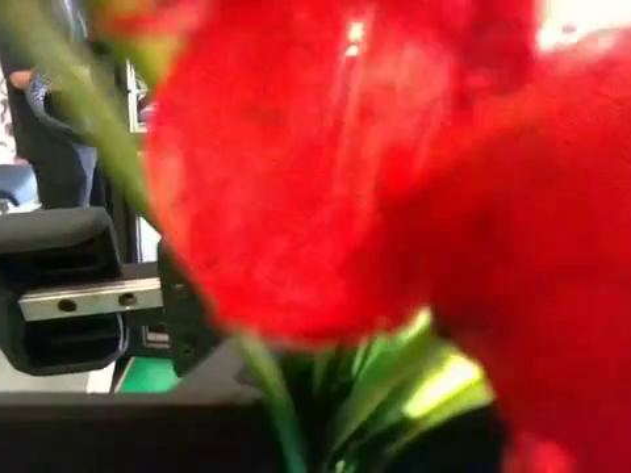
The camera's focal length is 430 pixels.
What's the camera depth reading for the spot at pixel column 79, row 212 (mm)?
About 139 mm
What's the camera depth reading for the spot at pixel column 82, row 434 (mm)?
About 33 mm
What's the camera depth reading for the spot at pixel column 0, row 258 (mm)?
About 126 mm
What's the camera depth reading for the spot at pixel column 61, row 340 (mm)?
About 151 mm
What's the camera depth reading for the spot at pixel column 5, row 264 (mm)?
About 128 mm
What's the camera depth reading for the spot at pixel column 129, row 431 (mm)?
About 33 mm
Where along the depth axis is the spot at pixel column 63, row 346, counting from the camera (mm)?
About 152 mm
